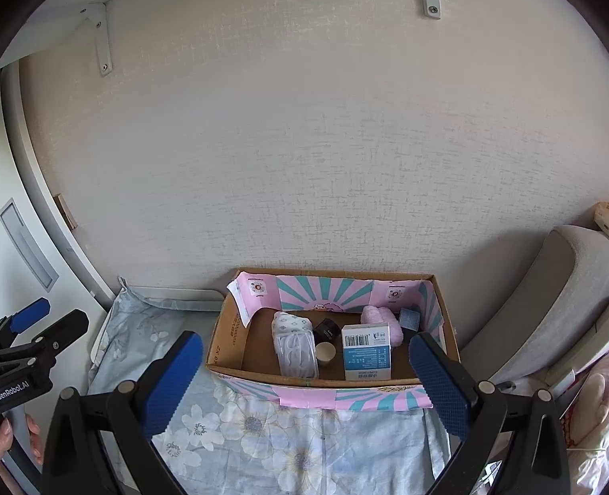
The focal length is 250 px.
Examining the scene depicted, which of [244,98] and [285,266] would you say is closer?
[244,98]

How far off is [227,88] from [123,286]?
47.7cm

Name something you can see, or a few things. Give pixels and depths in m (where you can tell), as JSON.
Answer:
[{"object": "white patterned pouch", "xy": [291, 321], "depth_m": 0.362}, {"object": "textured wall", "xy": [305, 152], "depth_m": 0.270}, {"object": "small dark jar", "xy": [327, 329], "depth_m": 0.362}, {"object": "pale blue floral cloth", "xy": [289, 443], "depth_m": 0.252}, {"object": "beige cushioned seat", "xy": [544, 303]}, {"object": "small dark blue box", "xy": [409, 319], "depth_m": 0.355}]

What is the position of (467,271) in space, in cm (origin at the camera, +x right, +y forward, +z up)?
(28.4, 35.9, -3.8)

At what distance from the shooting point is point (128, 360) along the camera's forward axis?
333 mm

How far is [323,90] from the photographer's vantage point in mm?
222

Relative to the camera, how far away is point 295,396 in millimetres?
275

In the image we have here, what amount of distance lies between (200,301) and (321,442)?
0.336 metres

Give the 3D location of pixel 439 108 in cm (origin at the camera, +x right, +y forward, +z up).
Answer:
(15.2, 21.5, 16.0)

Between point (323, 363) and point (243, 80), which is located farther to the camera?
point (323, 363)

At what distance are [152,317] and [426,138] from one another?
550 mm

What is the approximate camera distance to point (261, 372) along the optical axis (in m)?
0.331

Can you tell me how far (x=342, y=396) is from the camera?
0.849 feet

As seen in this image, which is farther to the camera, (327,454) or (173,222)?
(173,222)

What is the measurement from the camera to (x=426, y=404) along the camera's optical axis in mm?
258

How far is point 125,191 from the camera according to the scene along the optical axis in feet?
1.021

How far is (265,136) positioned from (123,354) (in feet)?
1.492

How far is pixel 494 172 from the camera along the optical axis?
0.246 meters
